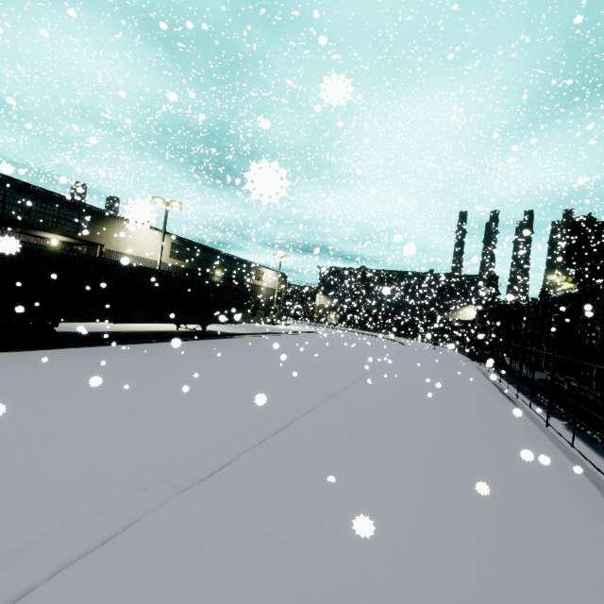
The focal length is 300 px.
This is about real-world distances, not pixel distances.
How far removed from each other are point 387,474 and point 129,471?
4.01m

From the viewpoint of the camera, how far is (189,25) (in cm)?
762

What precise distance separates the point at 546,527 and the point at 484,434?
3.66 metres

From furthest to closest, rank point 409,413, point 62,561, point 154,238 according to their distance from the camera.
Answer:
point 154,238, point 409,413, point 62,561

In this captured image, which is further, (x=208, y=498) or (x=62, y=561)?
(x=208, y=498)

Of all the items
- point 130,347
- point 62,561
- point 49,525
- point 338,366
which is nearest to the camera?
point 62,561

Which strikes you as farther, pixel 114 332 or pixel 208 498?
pixel 114 332

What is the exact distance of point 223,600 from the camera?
2.51 m

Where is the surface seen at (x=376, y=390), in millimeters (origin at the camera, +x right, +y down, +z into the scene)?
(2631, 3134, 10727)

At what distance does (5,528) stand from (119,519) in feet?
4.13

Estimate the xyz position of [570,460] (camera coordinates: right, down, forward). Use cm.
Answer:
(642, 378, 722)

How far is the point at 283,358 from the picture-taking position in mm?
7969

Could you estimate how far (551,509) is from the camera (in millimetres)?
4516

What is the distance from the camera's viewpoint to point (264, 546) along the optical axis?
10.3 feet

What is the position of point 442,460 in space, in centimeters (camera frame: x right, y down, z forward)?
(265, 299, 571)

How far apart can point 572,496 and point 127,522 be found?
260 inches

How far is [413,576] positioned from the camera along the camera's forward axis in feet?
9.78

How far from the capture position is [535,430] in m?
9.27

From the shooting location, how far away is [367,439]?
625 cm

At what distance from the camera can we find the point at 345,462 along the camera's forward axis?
5.11 m

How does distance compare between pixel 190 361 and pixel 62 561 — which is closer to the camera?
pixel 62 561

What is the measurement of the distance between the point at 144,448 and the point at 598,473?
9142 millimetres

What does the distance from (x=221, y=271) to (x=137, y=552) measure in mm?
32751
